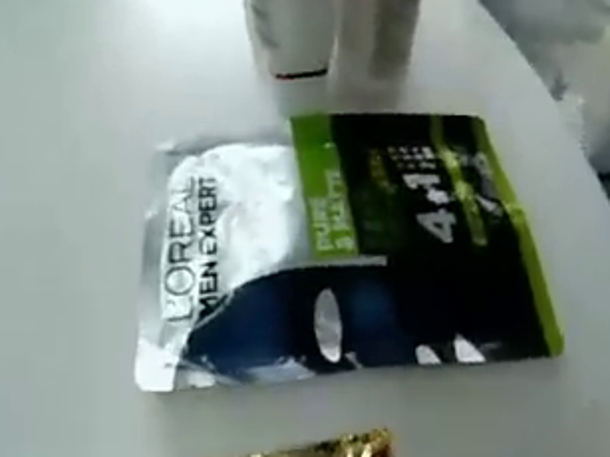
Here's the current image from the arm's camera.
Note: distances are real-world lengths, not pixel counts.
Going straight from the spot at 108,144 to the spot at 539,144 covers 22 cm.
Going straight from the spot at 120,450 to the spot at 78,0 covers 37 cm.
Going straight from the spot at 442,416 to the spot at 193,452 covers 8 cm.
The scene depth at the spot at 120,450 is 12 cm.
The z-distance from the camera to the spot at 153,179 is 18 cm.
The spot at 78,0 is more remote from the camera than the spot at 442,416 by 18 cm.
